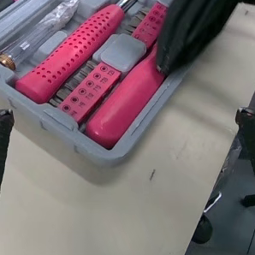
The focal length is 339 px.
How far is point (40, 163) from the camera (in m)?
0.20
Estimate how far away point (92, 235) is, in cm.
17.4
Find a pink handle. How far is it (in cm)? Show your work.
Location: (122, 96)
Edge pixels: (117, 86), (143, 107)
Size in pixels = √((143 − 117)² + (107 − 86)²) = 33 px
Actual size ≈ 2.1 cm
Distance from the camera = focal length × actual size ÷ size in pixels = 339 × 2.1 ÷ 33 = 21.6 cm
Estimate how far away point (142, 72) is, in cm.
21.1
